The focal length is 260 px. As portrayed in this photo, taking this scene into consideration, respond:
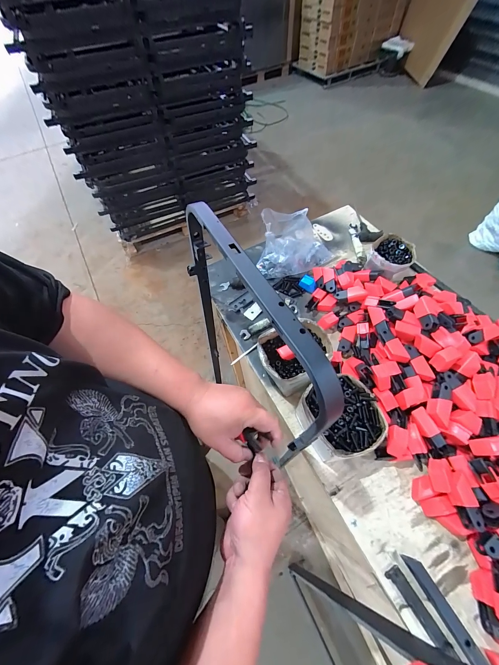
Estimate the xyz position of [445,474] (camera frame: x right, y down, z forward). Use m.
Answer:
(0.372, 0.270, 0.491)

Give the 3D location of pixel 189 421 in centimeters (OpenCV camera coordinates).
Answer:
(-8.1, 11.9, 34.7)

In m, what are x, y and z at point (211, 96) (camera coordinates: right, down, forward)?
(-0.232, -1.427, 1.567)

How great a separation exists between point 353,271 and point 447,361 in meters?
0.364

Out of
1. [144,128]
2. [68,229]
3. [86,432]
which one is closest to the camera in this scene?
[86,432]

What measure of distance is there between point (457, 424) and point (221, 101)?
2039mm

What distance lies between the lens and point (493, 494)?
0.466 meters

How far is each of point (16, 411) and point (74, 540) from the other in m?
0.101

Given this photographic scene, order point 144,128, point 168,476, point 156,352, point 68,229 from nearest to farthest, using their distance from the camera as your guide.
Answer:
point 168,476
point 156,352
point 144,128
point 68,229

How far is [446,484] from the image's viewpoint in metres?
0.482

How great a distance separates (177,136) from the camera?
160.6 centimetres

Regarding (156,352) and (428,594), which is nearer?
(156,352)

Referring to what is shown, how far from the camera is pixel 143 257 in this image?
1976 mm

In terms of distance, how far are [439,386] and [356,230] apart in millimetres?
584

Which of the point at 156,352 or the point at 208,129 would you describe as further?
the point at 208,129

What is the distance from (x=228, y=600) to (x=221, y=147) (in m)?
2.207

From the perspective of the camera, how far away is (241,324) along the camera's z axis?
73.1 centimetres

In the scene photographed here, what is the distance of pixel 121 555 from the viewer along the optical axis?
20.1cm

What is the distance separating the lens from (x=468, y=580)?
461 mm

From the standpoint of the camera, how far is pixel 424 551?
18.78 inches

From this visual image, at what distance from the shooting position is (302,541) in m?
1.111

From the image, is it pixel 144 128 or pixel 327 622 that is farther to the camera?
pixel 144 128

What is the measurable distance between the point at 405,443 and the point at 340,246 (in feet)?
2.069
